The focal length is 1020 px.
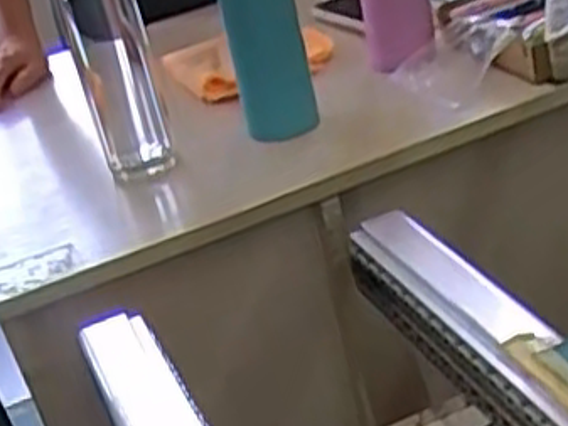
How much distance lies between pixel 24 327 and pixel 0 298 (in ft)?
0.091

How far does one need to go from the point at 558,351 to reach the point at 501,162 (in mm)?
363

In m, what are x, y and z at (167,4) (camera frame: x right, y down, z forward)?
(-0.153, -0.272, 1.391)

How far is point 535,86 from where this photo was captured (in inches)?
37.62

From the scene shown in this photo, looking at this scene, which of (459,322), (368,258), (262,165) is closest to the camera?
(459,322)

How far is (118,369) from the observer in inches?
29.59

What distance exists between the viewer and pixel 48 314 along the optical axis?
2.570 feet

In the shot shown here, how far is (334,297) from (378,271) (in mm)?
103

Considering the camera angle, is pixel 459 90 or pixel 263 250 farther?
pixel 459 90

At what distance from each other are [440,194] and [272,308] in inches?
7.49

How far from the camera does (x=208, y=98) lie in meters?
1.057

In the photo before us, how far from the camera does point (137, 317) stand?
29.11 inches

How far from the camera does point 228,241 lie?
2.715ft

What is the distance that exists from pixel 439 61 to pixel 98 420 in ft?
1.664

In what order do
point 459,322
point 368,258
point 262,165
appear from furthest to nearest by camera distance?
point 262,165
point 368,258
point 459,322

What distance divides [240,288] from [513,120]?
304 mm

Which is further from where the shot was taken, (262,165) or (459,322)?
(262,165)

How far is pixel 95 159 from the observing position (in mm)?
1046

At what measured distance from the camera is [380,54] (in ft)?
3.443

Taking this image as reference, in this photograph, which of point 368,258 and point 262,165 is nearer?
point 368,258

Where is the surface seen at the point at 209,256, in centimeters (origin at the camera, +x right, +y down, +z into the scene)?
(-5.9, 3.6, 82.4)

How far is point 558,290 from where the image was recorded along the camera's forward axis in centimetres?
97.7

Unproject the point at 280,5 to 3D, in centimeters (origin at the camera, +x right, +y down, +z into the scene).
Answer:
(-0.2, -18.2, 93.4)
